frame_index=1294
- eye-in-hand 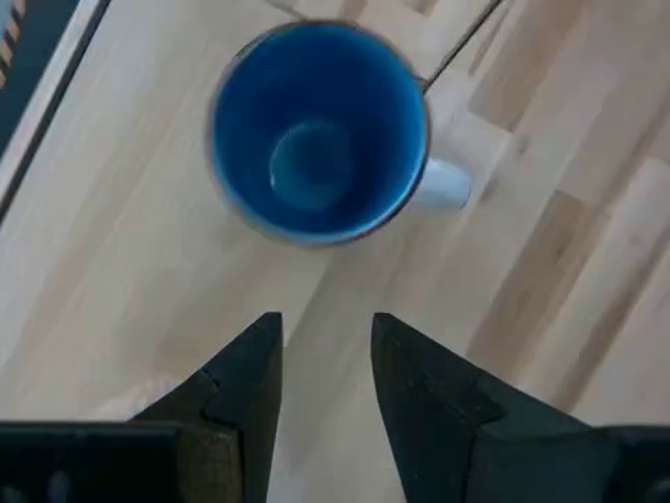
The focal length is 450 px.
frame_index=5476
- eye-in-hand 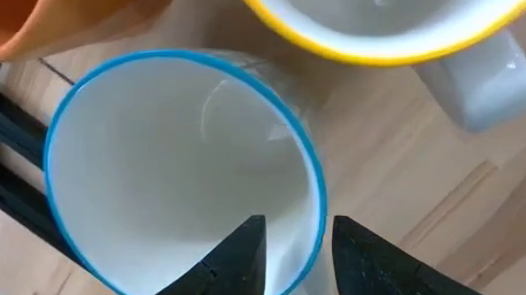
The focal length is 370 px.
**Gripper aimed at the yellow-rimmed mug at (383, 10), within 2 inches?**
Nope.

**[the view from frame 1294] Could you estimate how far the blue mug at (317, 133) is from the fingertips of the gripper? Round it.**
7 inches.

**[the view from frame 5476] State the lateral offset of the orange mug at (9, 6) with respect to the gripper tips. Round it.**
5 inches to the left.

